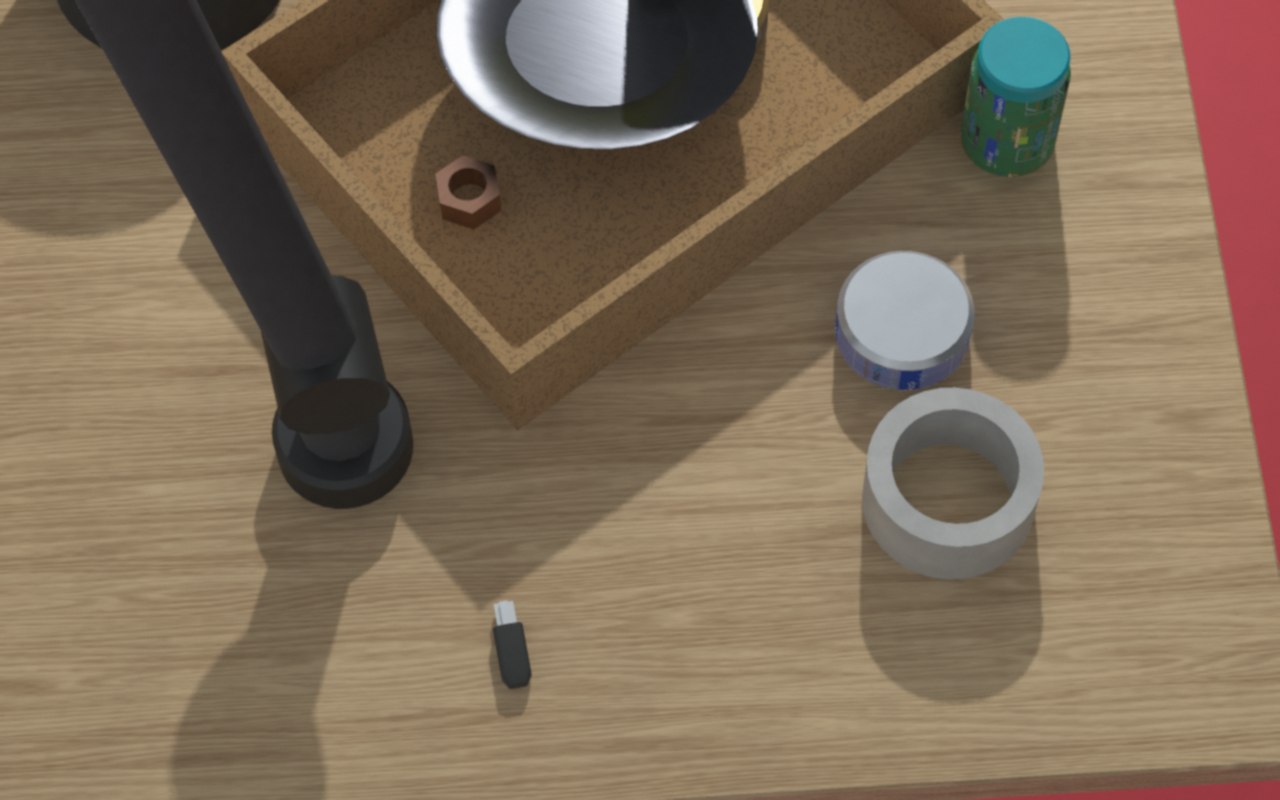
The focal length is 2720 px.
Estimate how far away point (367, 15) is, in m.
1.79
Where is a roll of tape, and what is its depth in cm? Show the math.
Position in the image: (971, 431)
Edge pixels: (925, 574), (976, 391)
Size in pixels = √((976 − 925)² + (574 − 391)²) = 190 px
Real size ≈ 11.5 cm
Distance = focal length × real size / size in pixels = 2720 × 11.5 / 190 = 164.6 cm
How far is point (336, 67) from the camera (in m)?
1.80
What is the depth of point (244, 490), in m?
1.67
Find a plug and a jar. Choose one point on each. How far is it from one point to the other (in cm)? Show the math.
Plug: at (511, 647), depth ≈ 160.2 cm
Jar: at (1016, 96), depth ≈ 168.0 cm
Offset across the image ≈ 45.5 cm
Depth offset = 168.0 − 160.2 = 7.8 cm
Total distance = √(offset across the image² + depth offset²) = √(45.5² + 7.8²) = 46.2 cm
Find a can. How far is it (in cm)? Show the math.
Position in the image: (904, 320)
Edge pixels: (890, 388), (917, 252)
Size in pixels = √((917 − 890)² + (388 − 252)²) = 139 px
Real size ≈ 8.8 cm
Distance = focal length × real size / size in pixels = 2720 × 8.8 / 139 = 172.2 cm
